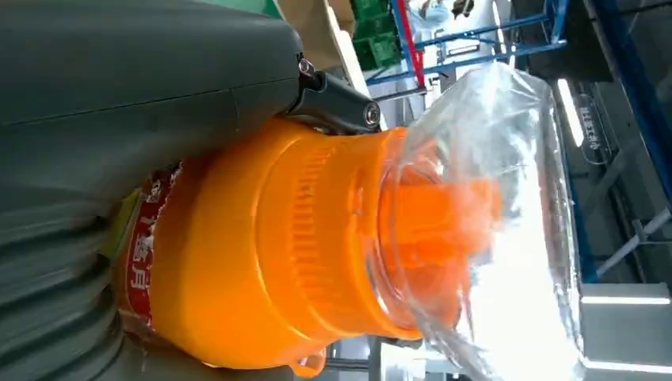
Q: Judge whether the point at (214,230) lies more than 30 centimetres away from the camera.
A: No.
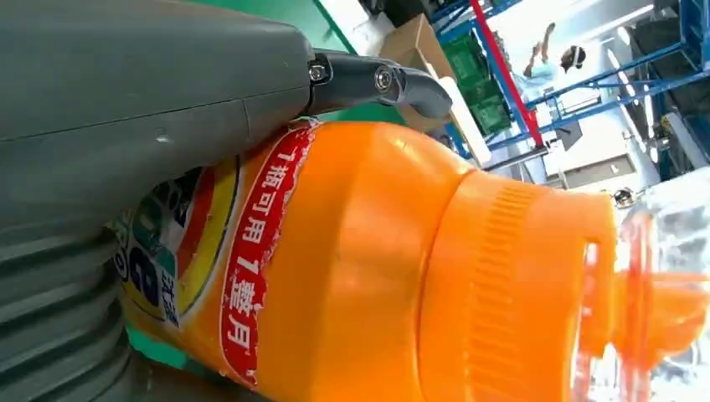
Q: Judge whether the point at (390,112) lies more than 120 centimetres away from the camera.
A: No.
